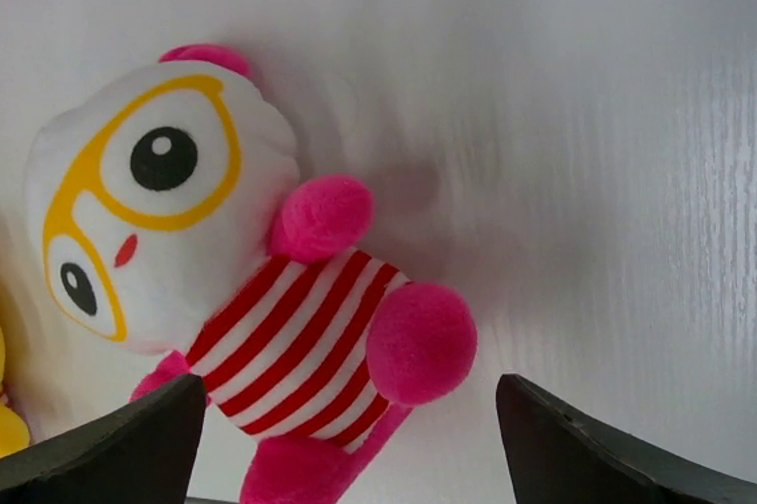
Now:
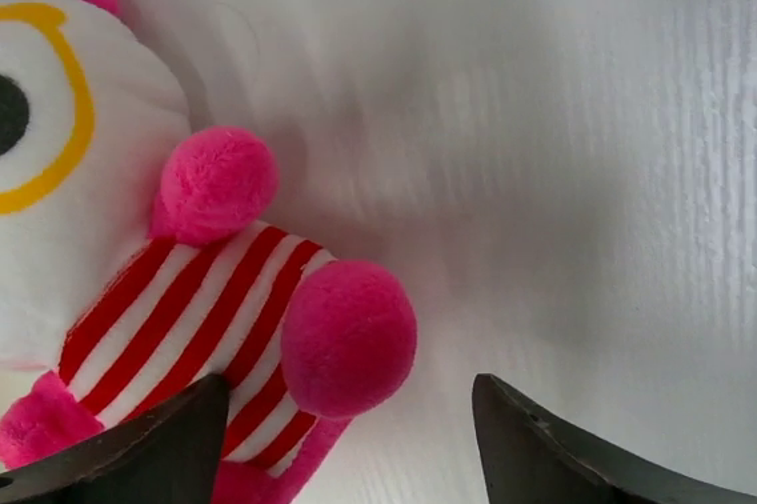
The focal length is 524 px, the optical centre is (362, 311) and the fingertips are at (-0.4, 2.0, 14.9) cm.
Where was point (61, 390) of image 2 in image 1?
[184, 369]
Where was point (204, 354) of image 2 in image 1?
[306, 348]
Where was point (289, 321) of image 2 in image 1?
[377, 327]
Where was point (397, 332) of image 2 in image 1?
[465, 340]
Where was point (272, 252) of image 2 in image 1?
[361, 272]
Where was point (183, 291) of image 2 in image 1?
[293, 298]
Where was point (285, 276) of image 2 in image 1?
[372, 291]
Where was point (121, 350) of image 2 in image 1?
[244, 340]
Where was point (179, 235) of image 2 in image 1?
[293, 254]
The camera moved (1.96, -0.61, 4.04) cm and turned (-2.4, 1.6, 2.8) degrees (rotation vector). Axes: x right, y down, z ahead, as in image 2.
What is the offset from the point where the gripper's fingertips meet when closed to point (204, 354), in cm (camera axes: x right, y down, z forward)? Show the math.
Same point in image 1: (306, 348)
Lens distortion: small
With the camera's turn undone = (306, 348) rotated by (2.4, -1.6, -2.8) degrees = (293, 329)
Shift in x = 293 - 204 = 89 px
Pixels from centre = 293 - 362 = -69 px
Depth = (focal length · move right - pixels from centre · move ahead) / shift = (524 · 1.96 - (-69) · 4.04) / 89 = (1027.04 - (-278.76)) / 89 = 1305.8 / 89 = 14.7 cm
Right of the camera = (x - centre x) · depth / focal length = (204 - 362) · 14.7 / 524 = -4.4 cm
Down from the camera = (y - centre y) · depth / focal length = (354 - 311) · 14.7 / 524 = 1.2 cm
Offset = (right, down, depth) - fingertips = (-4.4, 1.2, 14.7) - (-0.4, 2.0, 14.9) = (-4.0, -0.8, -0.2) cm
Is that point where the fingertips would close? maybe
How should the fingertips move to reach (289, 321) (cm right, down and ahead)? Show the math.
Same point in image 1: (377, 327)
Lens distortion: small
With the camera's turn undone = (377, 327) rotated by (2.4, -1.6, -2.8) degrees = (363, 305)
Shift in x = 363 - 289 = 74 px
Pixels from centre = 363 - 362 = 1 px
Depth = (focal length · move right - pixels from centre · move ahead) / shift = (524 · 1.96 - 1 · 4.04) / 74 = (1027.04 - 4.04) / 74 = 1023 / 74 = 13.8 cm
Right of the camera = (x - centre x) · depth / focal length = (289 - 362) · 13.8 / 524 = -1.9 cm
Down from the camera = (y - centre y) · depth / focal length = (321 - 311) · 13.8 / 524 = 0.3 cm
Offset = (right, down, depth) - fingertips = (-1.9, 0.3, 13.8) - (-0.4, 2.0, 14.9) = (-1.5, -1.7, -1.1) cm
Is that point where the fingertips would close? no
